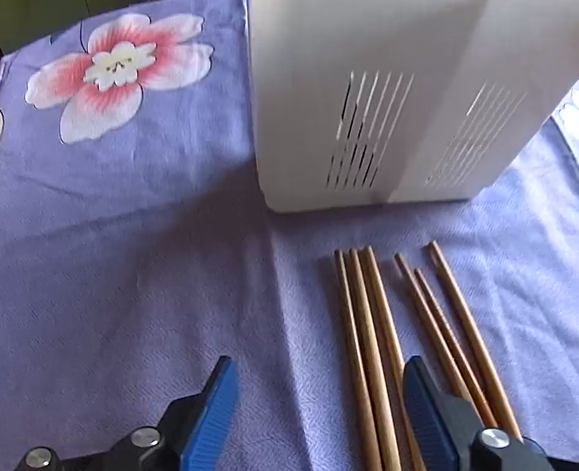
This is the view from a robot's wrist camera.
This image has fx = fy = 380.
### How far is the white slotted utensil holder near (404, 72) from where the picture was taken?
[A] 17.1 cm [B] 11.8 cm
B

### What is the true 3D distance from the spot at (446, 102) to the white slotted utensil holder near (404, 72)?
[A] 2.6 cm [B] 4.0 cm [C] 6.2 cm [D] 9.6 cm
A

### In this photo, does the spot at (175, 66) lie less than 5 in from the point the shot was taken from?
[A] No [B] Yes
A

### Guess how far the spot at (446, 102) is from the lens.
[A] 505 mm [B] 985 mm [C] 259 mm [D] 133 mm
D

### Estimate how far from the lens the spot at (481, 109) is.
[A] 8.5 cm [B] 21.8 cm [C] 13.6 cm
C

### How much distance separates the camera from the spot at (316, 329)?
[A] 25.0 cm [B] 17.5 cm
B

